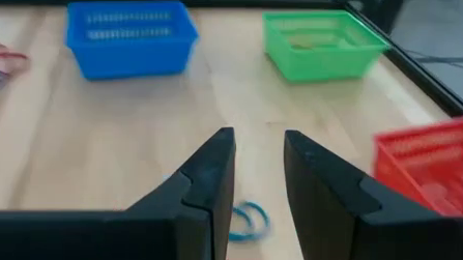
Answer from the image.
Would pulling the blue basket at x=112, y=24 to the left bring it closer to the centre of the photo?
no
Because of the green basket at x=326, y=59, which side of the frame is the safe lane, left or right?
left
